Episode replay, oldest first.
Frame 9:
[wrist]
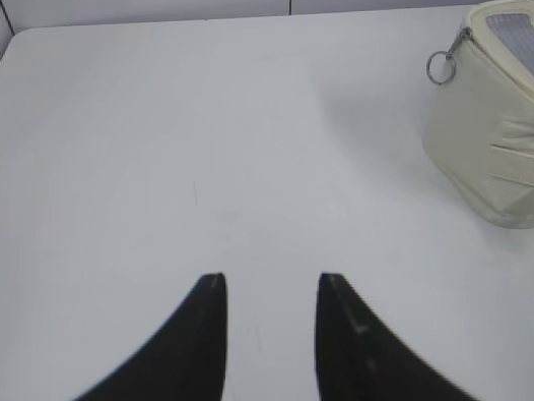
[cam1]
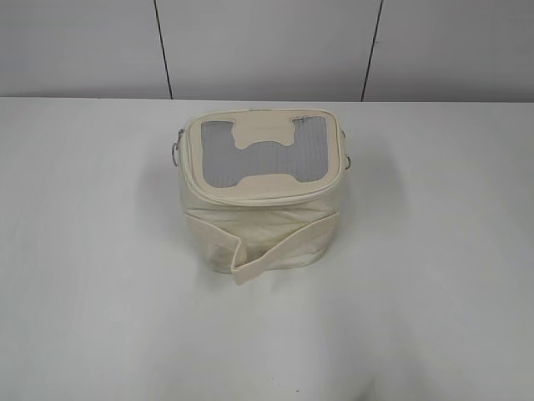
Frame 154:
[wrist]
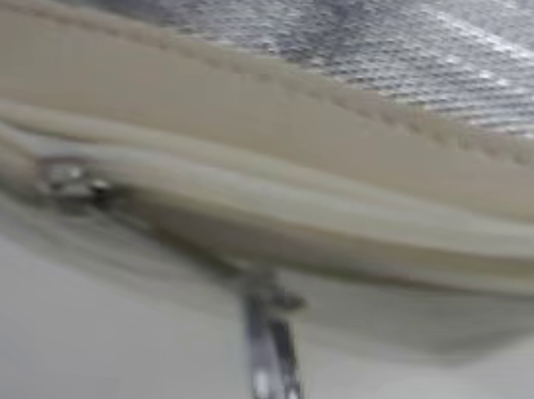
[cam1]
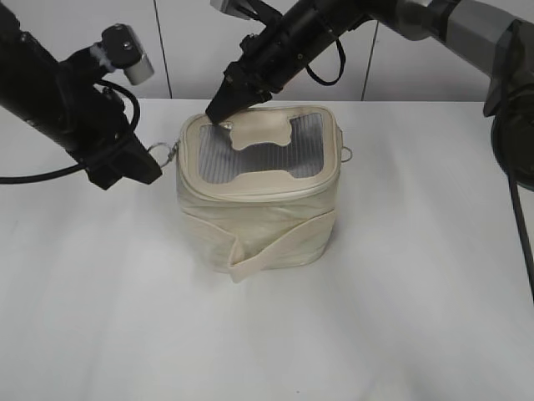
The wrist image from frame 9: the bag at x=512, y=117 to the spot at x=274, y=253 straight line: 216 mm.
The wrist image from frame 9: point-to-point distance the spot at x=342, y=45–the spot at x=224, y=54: 154 mm.
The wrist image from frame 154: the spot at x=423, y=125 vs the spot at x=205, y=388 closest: The spot at x=423, y=125.
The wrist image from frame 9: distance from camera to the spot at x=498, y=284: 414 mm.
